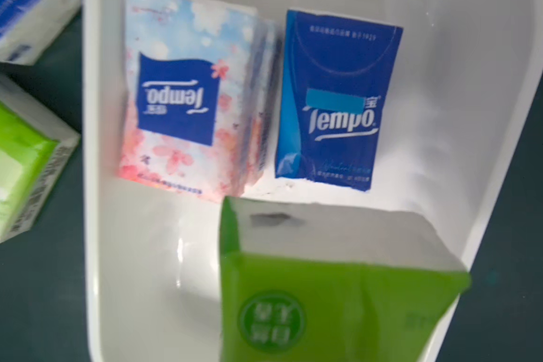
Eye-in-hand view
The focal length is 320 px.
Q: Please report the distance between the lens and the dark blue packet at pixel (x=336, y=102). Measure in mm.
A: Along the camera's viewing axis, the dark blue packet at pixel (x=336, y=102) is 140 mm out.
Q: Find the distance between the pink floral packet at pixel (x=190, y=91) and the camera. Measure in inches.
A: The camera sees the pink floral packet at pixel (x=190, y=91) at a depth of 5.1 in.
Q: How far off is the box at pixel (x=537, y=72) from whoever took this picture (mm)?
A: The box at pixel (x=537, y=72) appears at a camera distance of 115 mm.
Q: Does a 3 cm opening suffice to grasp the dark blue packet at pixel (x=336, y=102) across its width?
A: no
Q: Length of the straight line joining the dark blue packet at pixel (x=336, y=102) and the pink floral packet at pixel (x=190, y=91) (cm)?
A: Between the dark blue packet at pixel (x=336, y=102) and the pink floral packet at pixel (x=190, y=91), the distance is 6.2 cm.
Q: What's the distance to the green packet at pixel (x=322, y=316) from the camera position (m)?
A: The green packet at pixel (x=322, y=316) appears at a camera distance of 0.053 m.
